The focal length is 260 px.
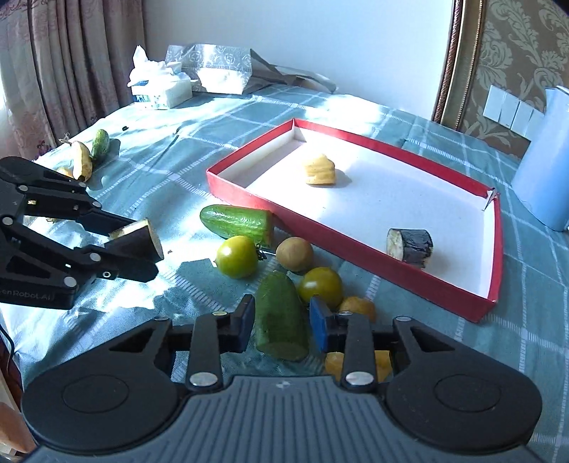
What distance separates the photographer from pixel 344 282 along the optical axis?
22.3 centimetres

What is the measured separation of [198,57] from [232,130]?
0.322 m

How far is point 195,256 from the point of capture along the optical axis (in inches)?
9.40

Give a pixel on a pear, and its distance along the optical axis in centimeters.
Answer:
(81, 160), 32.0 centimeters

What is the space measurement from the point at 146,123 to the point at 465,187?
58.7 cm

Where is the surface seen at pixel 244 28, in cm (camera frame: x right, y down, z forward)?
(-12.8, -70.0, 68.4)

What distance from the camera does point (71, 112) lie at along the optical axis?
28.73 inches

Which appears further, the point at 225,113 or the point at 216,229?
the point at 225,113

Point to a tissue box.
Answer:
(163, 88)

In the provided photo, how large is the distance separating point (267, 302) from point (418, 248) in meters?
0.136

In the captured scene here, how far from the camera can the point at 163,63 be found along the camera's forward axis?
19.77 inches

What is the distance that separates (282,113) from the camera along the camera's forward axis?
47.8cm

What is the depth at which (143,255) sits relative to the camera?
0.161m

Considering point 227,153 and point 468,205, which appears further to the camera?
point 227,153

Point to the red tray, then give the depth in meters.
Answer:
(391, 267), 0.206 meters

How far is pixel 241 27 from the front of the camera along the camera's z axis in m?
0.687

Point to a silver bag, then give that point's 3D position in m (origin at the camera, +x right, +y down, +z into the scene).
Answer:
(213, 67), at (-0.169, -0.416, 0.544)

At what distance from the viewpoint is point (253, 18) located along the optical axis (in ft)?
2.123

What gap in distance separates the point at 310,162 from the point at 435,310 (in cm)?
20.8

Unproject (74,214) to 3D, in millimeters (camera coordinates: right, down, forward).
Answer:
(-151, -16, 150)

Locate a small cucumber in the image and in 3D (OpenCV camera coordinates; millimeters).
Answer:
(99, 146), at (-316, -157, 361)

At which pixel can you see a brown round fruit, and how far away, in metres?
(294, 253), 0.217 metres

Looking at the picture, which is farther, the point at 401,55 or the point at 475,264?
the point at 401,55
